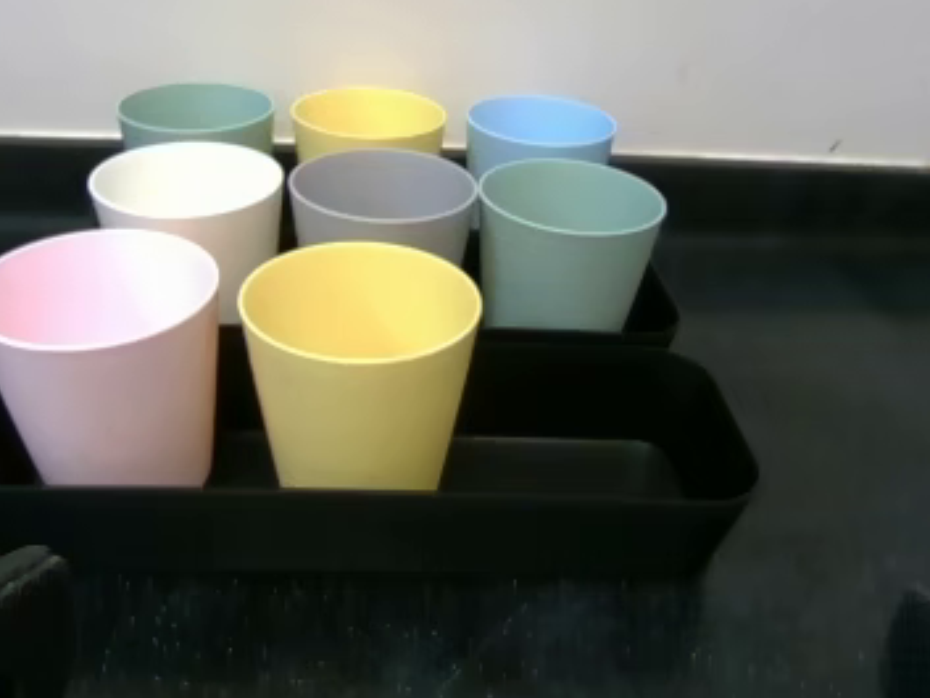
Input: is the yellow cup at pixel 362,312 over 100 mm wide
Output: no
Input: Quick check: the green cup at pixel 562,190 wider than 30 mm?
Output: yes
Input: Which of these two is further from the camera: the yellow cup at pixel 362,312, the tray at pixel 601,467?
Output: the tray
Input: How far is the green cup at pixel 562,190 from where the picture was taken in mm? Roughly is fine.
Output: 378 mm
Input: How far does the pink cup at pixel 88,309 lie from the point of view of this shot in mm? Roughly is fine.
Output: 296 mm
